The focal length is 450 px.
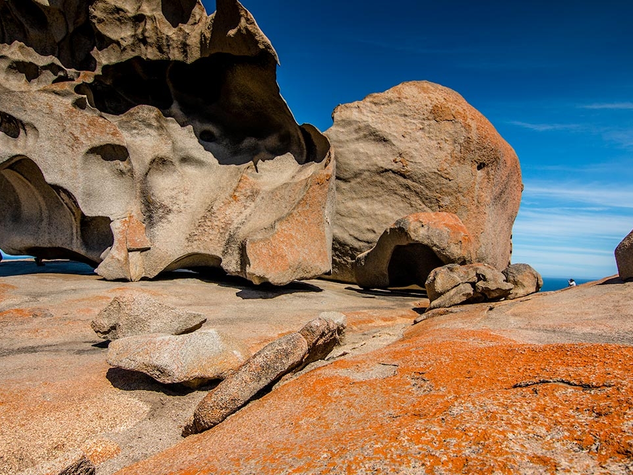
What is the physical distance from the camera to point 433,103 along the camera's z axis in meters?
9.19

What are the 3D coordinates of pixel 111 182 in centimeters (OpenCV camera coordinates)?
(-345, -93, 744)

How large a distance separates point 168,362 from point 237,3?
18.6ft

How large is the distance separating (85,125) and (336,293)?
195 inches

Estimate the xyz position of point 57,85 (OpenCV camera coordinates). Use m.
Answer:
(-4.27, -2.50, 7.25)

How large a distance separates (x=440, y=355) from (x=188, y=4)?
7.58 meters

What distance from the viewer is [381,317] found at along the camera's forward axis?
553 cm

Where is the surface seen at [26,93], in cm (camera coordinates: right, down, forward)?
(-462, -230, 702)

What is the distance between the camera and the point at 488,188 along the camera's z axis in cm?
925

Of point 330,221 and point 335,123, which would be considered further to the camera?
point 335,123

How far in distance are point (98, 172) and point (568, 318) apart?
6.97 meters

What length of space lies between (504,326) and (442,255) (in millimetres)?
3514

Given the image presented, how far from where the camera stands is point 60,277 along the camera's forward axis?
6815 millimetres

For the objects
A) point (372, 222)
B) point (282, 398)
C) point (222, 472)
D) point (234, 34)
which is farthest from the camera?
point (372, 222)

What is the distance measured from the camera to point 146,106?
7.84 meters

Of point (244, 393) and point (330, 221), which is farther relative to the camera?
point (330, 221)

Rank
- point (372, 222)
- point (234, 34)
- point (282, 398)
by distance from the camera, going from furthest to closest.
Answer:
1. point (372, 222)
2. point (234, 34)
3. point (282, 398)

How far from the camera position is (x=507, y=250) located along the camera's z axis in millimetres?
10494

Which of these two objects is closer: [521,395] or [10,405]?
[521,395]

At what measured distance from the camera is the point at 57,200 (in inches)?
299

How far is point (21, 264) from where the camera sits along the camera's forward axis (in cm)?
874

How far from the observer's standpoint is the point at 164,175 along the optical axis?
778 centimetres

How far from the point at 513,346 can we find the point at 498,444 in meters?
1.53
